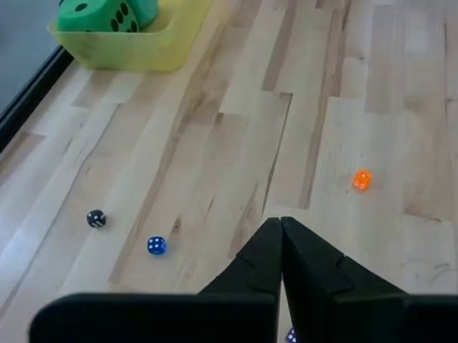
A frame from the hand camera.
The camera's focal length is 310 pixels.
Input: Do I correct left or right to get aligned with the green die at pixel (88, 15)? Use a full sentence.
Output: To grasp the green die at pixel (88, 15), the jaws have to slide left.
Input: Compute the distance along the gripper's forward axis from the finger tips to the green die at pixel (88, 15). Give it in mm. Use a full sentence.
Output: Ignoring sideways offset, the green die at pixel (88, 15) is ahead of the fingertips along the gripper's pointing direction by 347 millimetres.
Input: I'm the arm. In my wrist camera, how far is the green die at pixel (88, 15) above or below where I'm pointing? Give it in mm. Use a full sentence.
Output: Aligning the fingers with the green die at pixel (88, 15), as seen in the wrist camera, takes a vertical move of 114 millimetres up.
